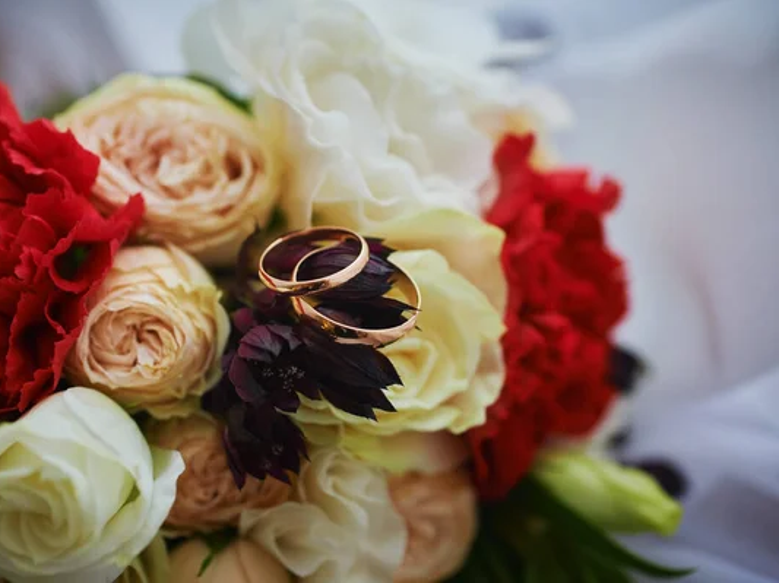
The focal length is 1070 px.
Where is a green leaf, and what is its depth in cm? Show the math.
Location: (591, 532)
Edges: (516, 488), (678, 577)
Apparent size = √((678 - 516)² + (577 - 488)²) = 185 px
Actual size ≈ 3.9 cm
Depth = focal length × actual size / apparent size = 1070 × 3.9 / 185 = 22.6 cm
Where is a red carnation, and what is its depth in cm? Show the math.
Location: (550, 311)
Edges: (506, 493), (561, 171)
Apparent size = √((561 - 506)² + (493 - 171)²) = 327 px
Actual size ≈ 6.6 cm
Depth = focal length × actual size / apparent size = 1070 × 6.6 / 327 = 21.6 cm
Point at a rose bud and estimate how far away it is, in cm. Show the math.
Location: (179, 162)
Edges: (91, 95), (263, 224)
Apparent size = √((263 - 91)² + (224 - 95)²) = 215 px
Actual size ≈ 4.0 cm
Depth = focal length × actual size / apparent size = 1070 × 4.0 / 215 = 19.9 cm
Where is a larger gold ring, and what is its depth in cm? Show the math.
Location: (363, 332)
Edges: (295, 311), (417, 314)
Apparent size = √((417 - 295)² + (314 - 311)²) = 122 px
Actual size ≈ 2.0 cm
Depth = focal length × actual size / apparent size = 1070 × 2.0 / 122 = 17.5 cm
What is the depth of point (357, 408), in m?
0.175
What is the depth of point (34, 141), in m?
0.184
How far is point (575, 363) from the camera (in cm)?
21.5
